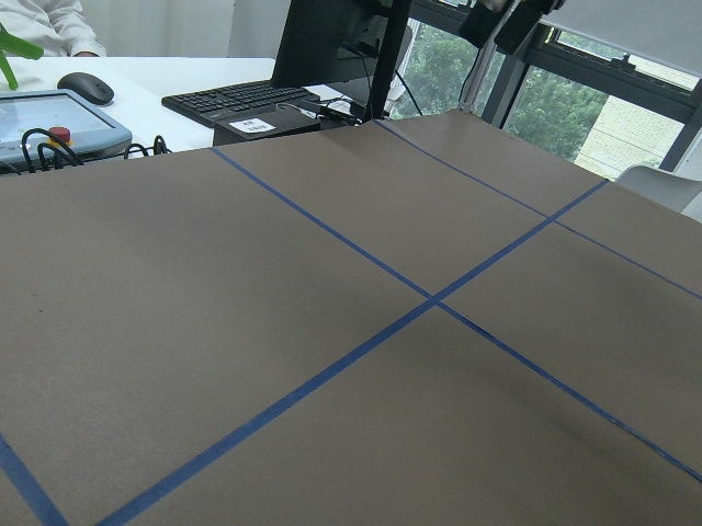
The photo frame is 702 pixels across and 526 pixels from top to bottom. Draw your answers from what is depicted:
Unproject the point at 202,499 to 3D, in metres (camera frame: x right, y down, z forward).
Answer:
(-0.092, 0.144, 0.314)

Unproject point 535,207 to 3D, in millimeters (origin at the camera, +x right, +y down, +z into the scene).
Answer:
(318, -100, 878)

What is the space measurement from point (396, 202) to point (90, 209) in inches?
15.95

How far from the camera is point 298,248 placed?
57.7cm

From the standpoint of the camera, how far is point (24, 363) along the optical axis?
359 millimetres

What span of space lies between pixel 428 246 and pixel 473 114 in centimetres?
76.2

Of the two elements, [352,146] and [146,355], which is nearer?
[146,355]

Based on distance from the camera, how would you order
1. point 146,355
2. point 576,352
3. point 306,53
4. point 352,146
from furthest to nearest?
point 306,53
point 352,146
point 576,352
point 146,355

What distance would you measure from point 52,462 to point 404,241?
45.4 centimetres

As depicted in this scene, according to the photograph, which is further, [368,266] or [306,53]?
[306,53]

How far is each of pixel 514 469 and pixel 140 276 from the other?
1.183 ft

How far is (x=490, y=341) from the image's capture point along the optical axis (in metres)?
0.532

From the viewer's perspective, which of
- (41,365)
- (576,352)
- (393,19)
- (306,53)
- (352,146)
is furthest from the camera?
(393,19)

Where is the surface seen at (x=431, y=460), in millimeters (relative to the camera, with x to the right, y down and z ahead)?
(61, 148, 385)

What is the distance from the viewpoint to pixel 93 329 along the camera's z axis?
40.1cm

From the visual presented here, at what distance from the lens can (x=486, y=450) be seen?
407 millimetres

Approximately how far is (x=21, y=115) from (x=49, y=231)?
46.7cm

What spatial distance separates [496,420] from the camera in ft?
1.435

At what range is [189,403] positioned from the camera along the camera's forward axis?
0.368 metres

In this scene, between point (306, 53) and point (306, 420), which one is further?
point (306, 53)

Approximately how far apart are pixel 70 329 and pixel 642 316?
655 mm

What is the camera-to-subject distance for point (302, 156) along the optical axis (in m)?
0.796

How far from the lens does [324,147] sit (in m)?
0.849
